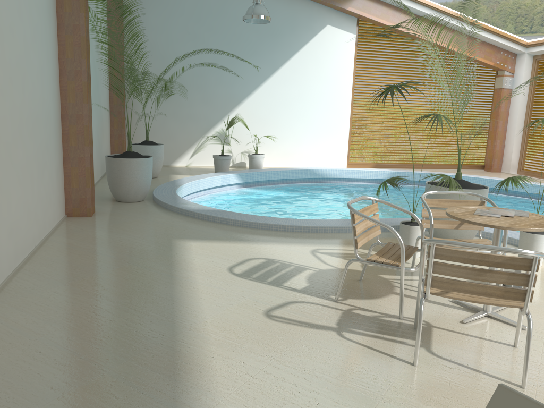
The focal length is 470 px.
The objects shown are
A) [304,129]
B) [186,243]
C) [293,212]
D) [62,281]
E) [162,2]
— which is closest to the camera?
[62,281]

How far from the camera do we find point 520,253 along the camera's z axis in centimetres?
234

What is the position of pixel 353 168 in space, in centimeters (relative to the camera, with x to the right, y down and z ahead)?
(197, -86, 1146)

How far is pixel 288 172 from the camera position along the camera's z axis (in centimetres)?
1071

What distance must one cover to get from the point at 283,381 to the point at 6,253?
8.08 ft

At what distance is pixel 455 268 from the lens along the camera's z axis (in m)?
2.54

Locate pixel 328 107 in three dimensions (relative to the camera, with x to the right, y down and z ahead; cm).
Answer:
(138, -238, 1163)

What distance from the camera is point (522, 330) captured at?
3.12 meters

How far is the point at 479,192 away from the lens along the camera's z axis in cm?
492

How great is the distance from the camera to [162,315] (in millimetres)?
3127

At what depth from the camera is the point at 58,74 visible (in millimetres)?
5389

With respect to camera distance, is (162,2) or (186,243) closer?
(186,243)

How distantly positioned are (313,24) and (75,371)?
33.8ft

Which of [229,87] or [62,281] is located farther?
[229,87]

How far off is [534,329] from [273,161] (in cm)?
884

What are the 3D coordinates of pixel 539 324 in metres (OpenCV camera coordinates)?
(1.83, 0.83, 3.22)

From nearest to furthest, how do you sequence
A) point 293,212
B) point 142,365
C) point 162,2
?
point 142,365, point 293,212, point 162,2

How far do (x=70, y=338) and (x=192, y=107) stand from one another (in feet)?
28.7

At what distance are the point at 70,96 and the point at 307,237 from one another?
10.5ft

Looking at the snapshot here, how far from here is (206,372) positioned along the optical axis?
247 centimetres

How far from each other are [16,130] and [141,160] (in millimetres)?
2748

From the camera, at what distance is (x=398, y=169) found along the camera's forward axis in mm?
12356

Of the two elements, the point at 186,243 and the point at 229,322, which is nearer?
the point at 229,322
